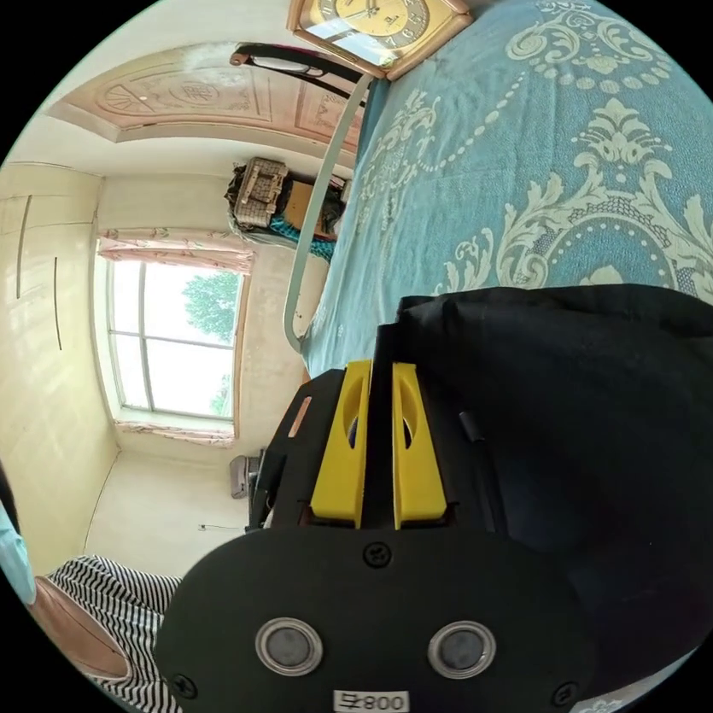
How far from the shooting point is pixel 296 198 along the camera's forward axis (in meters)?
1.914

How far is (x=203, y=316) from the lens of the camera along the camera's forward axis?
2.922m

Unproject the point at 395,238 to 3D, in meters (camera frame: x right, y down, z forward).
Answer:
(0.058, -0.182, 0.342)

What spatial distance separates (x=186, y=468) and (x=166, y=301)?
2.682m

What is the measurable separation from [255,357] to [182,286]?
141.4 centimetres

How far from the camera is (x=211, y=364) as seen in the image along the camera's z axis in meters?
3.248

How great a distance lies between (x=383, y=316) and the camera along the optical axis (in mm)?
349

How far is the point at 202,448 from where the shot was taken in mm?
3307

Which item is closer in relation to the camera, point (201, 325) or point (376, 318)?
point (376, 318)

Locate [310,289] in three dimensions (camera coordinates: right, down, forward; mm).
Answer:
(-590, -855, 2958)

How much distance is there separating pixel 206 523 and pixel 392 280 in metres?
4.481

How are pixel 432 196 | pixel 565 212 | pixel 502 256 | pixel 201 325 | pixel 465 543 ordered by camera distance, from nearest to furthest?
1. pixel 465 543
2. pixel 565 212
3. pixel 502 256
4. pixel 432 196
5. pixel 201 325

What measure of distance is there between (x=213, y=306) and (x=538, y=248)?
11.501ft

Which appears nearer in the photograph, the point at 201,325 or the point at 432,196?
the point at 432,196

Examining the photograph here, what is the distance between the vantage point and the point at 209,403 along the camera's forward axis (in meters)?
3.469

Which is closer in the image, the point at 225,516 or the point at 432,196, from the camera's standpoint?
the point at 432,196

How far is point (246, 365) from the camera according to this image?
3.172 metres

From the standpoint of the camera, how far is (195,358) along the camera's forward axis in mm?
3154

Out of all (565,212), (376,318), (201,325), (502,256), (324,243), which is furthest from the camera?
(201,325)

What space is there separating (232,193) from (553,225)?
2415 millimetres

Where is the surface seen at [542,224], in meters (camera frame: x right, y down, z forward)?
(0.129, -0.097, 0.122)

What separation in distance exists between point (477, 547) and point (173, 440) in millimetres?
4457

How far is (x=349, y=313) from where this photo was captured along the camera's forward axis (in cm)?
47.8
